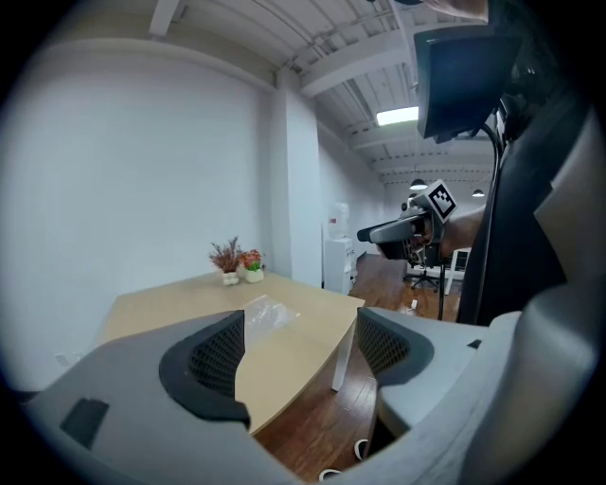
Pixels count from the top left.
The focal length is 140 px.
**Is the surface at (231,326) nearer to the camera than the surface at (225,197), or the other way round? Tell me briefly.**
The surface at (231,326) is the nearer one.

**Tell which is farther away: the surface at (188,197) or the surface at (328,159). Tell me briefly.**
It's the surface at (328,159).

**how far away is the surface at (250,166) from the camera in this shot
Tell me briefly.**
Approximately 1.21m.

